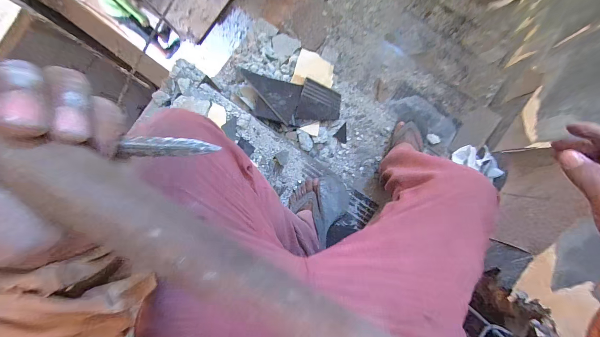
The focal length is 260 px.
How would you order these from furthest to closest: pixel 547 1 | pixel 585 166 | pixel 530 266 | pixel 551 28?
pixel 547 1 → pixel 551 28 → pixel 530 266 → pixel 585 166

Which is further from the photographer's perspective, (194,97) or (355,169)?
(355,169)

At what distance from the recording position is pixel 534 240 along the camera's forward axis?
1.797 ft

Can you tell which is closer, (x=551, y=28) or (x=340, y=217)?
(x=340, y=217)

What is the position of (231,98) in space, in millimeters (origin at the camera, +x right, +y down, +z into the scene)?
(-198, -203, 748)

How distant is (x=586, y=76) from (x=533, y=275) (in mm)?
582

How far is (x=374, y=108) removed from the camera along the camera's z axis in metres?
0.825

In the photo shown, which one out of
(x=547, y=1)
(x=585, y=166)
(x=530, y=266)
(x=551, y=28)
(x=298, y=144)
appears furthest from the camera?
(x=547, y=1)

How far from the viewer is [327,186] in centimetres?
61.1

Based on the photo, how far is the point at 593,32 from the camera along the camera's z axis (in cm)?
75.8

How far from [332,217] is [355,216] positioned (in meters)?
0.083

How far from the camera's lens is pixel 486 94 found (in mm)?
1149

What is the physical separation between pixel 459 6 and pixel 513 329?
1580 mm

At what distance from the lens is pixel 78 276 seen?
14.1 centimetres

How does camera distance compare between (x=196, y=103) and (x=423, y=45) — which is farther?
(x=423, y=45)

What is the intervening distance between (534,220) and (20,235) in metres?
0.810

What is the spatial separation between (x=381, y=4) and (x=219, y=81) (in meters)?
0.841

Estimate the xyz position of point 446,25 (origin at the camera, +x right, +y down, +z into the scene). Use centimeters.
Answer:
(74.5, -72.9, 130.9)

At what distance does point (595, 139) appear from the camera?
0.250 meters

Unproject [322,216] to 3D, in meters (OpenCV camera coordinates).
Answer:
(0.049, 0.106, 0.570)

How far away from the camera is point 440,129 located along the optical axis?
96.3cm

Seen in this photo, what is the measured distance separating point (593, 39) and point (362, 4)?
79.5 cm

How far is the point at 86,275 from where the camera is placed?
0.145 meters
